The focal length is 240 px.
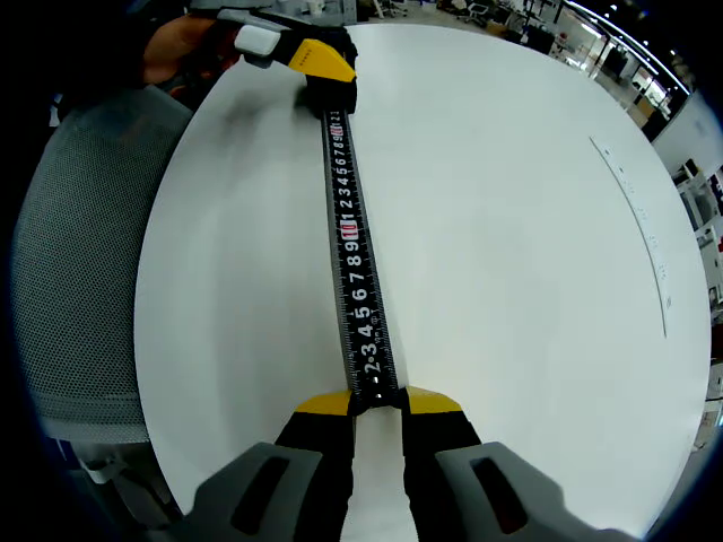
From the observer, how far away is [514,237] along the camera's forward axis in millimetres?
151

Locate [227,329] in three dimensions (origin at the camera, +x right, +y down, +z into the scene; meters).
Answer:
(-0.096, 0.035, 0.139)

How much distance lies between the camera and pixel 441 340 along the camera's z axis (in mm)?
134

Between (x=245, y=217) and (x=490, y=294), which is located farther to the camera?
(x=245, y=217)

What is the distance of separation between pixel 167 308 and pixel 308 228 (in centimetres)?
13.9

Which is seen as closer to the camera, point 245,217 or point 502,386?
point 502,386

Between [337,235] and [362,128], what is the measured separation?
4.64 inches

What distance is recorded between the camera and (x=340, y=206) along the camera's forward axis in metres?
0.14

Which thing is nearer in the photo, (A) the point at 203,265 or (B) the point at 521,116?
(A) the point at 203,265

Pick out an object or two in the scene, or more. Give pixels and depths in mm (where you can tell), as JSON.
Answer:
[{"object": "case", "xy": [324, 93], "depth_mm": 167}, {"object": "blade", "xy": [350, 259], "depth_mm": 133}, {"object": "grey mesh chair", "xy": [79, 271]}]

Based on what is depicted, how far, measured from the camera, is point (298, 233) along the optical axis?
0.16m

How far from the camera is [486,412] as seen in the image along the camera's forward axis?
0.12 metres

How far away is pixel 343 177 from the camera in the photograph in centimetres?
14.9

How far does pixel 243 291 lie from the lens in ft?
0.48

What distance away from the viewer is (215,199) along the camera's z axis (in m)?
0.17

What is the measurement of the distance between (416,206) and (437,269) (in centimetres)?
4.7

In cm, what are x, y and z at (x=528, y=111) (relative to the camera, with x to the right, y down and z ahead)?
(20.2, -21.3, 20.0)

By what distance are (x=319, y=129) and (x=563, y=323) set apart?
25.9 cm
